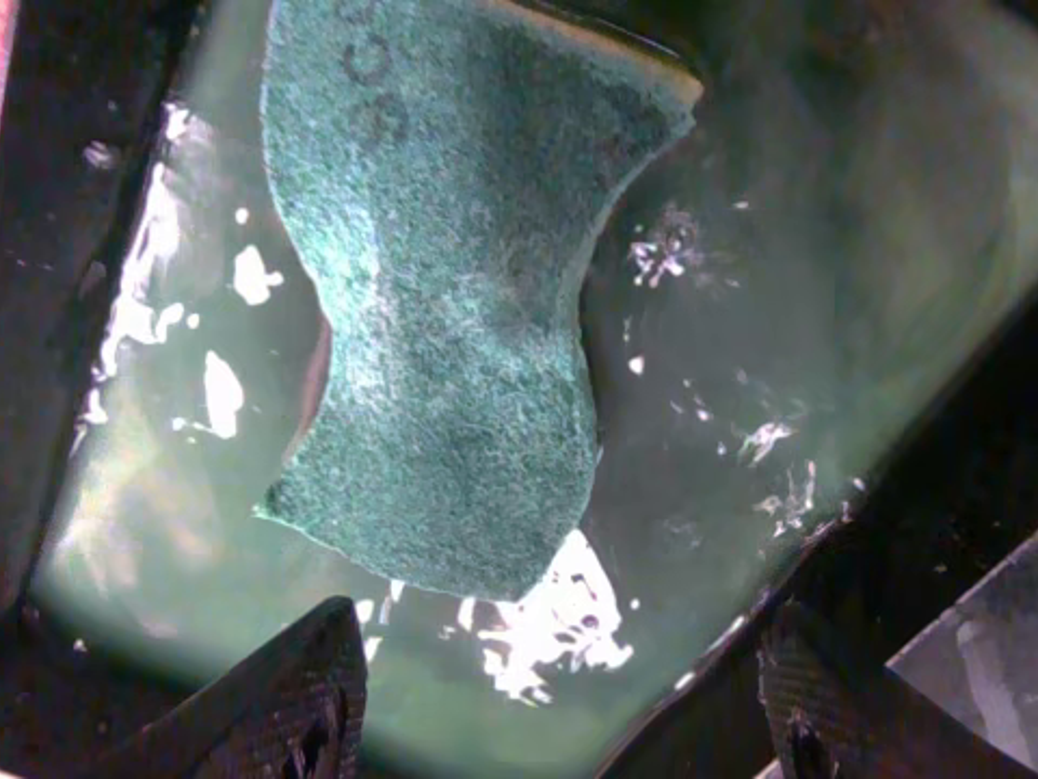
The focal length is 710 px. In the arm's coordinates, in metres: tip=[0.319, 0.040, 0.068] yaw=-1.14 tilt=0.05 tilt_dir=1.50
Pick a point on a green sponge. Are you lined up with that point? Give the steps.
Green sponge: pixel (468, 122)
Spot straight below the gripper: (572, 424)
Gap right in the picture ≈ -0.018 m
Gap up in the picture ≈ 0.062 m
Picture right, in the arm's axes = (cos(yaw), sin(yaw)) = (cos(-1.14), sin(-1.14)) = (0.418, -0.909)
Picture up, in the arm's axes = (-sin(yaw), cos(yaw)) = (0.909, 0.418)
Move = gap right * picture right + gap up * picture up = -0.018 * (0.418, -0.909) + 0.062 * (0.909, 0.418) = (0.049, 0.042) m
New position = tip + move = (0.319, 0.040) + (0.049, 0.042) = (0.368, 0.082) m
Length of the move = sqrt(0.049^2 + 0.042^2) = 0.065 m
Lined up (within 0.02 m)? 0.065 >= 0.02, so no
